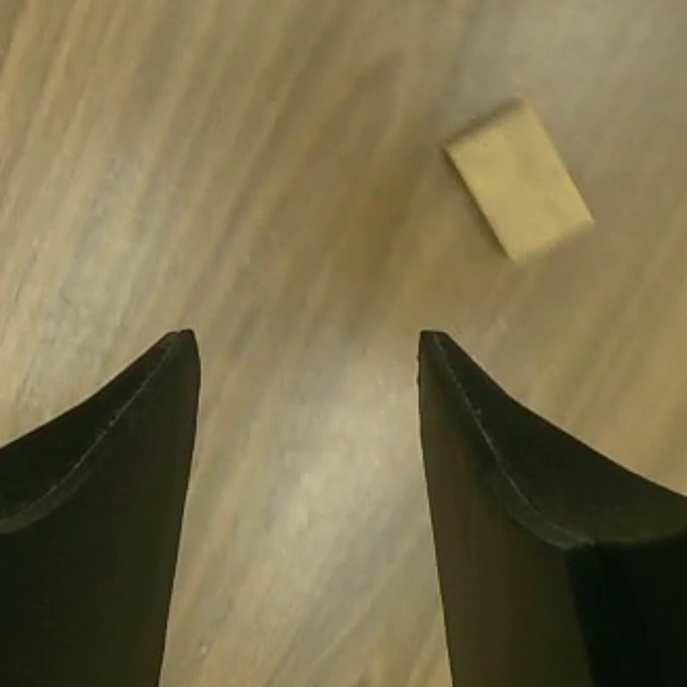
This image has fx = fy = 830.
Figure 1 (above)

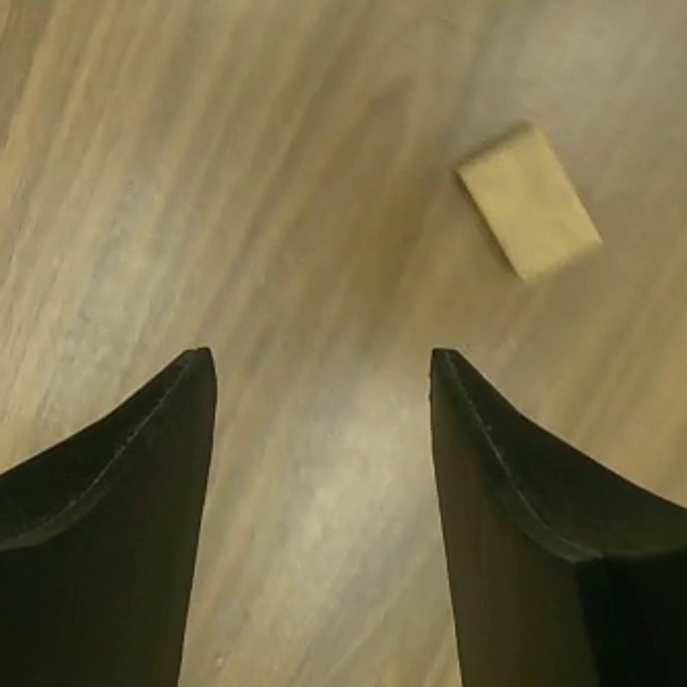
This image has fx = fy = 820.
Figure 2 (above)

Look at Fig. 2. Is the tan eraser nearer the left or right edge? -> right
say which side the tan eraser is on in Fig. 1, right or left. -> right
